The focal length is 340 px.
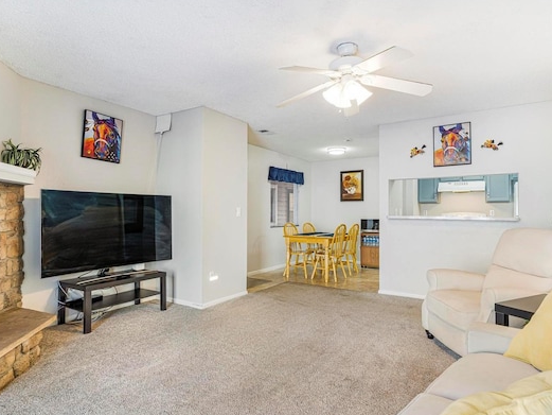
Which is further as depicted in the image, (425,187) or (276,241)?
(276,241)

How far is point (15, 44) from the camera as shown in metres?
2.50

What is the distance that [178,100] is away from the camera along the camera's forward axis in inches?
144

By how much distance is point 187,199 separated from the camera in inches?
156

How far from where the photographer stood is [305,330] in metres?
3.10

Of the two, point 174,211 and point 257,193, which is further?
point 257,193

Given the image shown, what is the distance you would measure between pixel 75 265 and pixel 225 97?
2177 mm

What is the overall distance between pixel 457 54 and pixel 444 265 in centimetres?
251

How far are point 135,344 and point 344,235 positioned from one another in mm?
3768

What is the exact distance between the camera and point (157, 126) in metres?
4.23

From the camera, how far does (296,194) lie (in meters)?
7.37

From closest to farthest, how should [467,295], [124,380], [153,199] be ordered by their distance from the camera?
[124,380] → [467,295] → [153,199]

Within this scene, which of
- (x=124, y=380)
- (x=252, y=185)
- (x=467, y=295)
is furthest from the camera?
(x=252, y=185)

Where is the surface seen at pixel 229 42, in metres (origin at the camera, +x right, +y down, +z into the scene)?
(-0.33, -1.17, 2.40)

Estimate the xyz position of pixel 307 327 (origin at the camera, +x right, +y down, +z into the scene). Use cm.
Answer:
(30, 113, 318)

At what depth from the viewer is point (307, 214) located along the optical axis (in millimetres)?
7685

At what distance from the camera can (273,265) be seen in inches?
260

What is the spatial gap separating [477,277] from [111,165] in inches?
153

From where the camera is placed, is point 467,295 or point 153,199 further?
point 153,199

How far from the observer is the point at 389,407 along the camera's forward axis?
1.84 m

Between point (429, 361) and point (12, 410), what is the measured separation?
8.52ft

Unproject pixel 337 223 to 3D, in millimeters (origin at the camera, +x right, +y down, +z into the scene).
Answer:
(1375, 356, 7473)

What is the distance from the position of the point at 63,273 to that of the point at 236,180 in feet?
7.02
